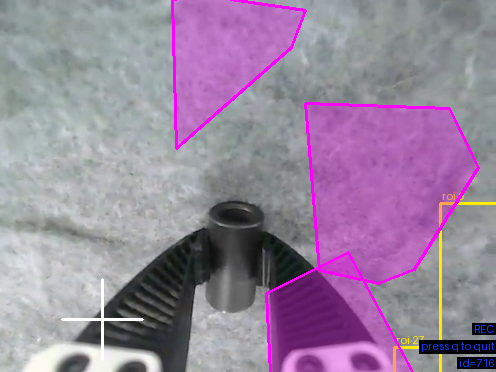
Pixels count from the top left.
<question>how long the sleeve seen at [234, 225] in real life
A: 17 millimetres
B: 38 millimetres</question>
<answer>B</answer>
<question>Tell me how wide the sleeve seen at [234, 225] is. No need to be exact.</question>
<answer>17 millimetres</answer>
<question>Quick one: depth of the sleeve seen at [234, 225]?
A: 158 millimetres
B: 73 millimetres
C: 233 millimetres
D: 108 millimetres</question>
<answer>D</answer>
